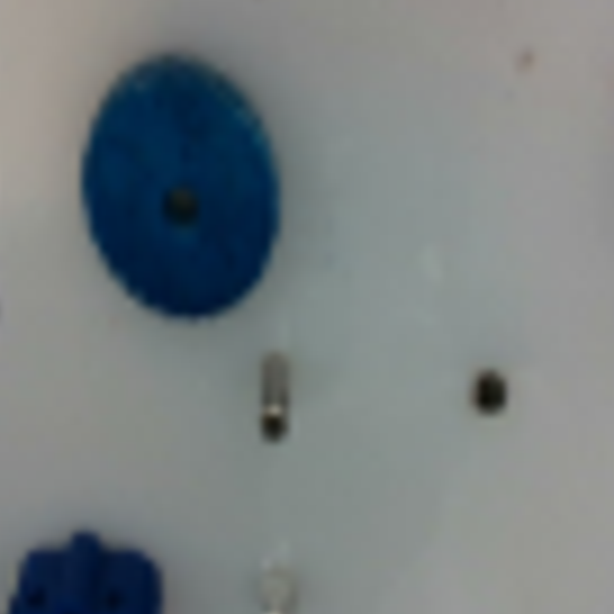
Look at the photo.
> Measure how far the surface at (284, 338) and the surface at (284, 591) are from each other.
16.7 cm.
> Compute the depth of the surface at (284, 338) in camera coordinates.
33.8 cm.
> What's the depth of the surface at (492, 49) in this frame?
27.4 cm.
